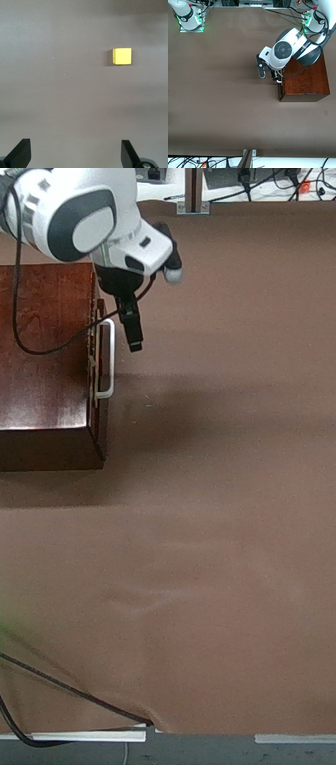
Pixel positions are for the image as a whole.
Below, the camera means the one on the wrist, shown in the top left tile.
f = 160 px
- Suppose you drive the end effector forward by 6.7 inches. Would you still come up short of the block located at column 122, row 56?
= Yes.
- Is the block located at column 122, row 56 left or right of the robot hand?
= right
